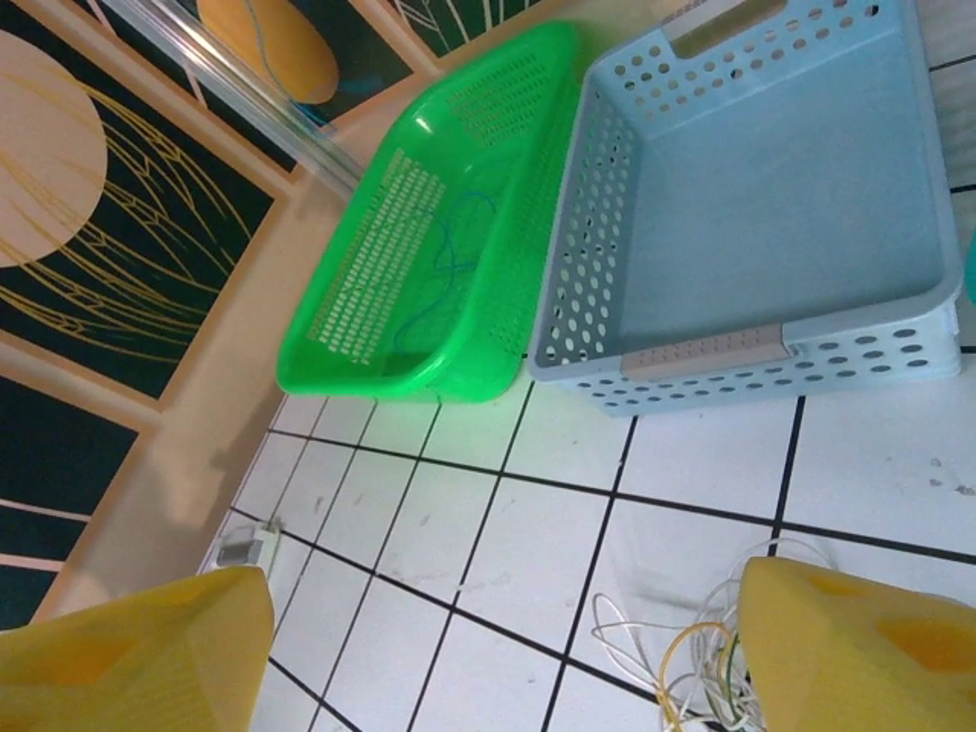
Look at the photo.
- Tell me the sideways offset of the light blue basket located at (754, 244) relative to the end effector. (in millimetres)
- The side offset from the fingertips to the light blue basket located at (754, 244) works out to 171 mm to the right.
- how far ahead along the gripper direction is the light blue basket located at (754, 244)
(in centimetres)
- Moving straight along its axis, the tool tip reaches the level of the light blue basket located at (754, 244) after 32.0 cm.
